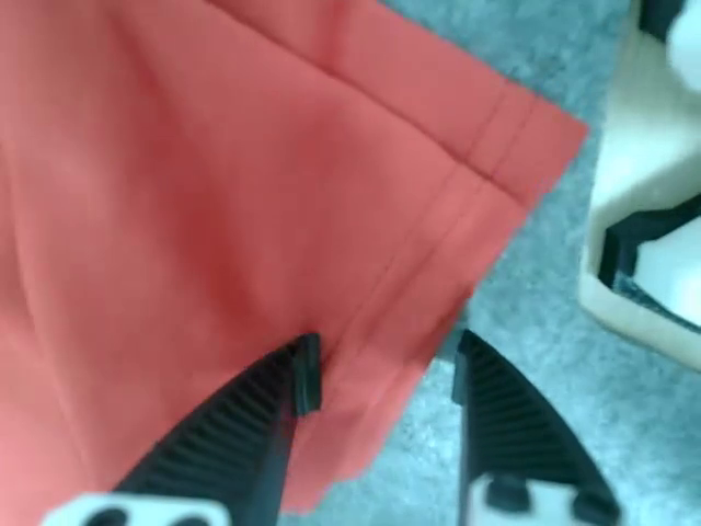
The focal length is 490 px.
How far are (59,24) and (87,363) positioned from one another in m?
0.074

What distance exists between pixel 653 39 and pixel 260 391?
0.360 feet

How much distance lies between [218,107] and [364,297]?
0.052 metres

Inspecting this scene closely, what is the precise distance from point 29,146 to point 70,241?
2.1 centimetres

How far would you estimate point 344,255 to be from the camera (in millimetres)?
115

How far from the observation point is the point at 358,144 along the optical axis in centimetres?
10.4

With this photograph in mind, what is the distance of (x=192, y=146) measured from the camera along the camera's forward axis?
10.6 cm

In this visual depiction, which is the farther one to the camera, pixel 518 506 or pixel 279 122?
pixel 279 122

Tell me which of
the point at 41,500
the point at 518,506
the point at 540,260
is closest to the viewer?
the point at 518,506

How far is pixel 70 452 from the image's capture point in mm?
135

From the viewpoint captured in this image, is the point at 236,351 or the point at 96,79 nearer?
the point at 96,79

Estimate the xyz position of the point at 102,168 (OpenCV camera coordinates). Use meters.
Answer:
(-0.051, -0.020, 0.104)

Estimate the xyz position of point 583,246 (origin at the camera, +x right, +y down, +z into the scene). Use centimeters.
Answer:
(5.6, -0.4, 11.8)

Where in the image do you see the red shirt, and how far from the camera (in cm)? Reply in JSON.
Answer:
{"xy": [220, 197], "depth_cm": 11.1}

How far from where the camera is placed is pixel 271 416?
9.9 cm

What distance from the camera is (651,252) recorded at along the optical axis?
113 millimetres

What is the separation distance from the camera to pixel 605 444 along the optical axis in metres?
0.141

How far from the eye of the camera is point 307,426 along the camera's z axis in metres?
0.129
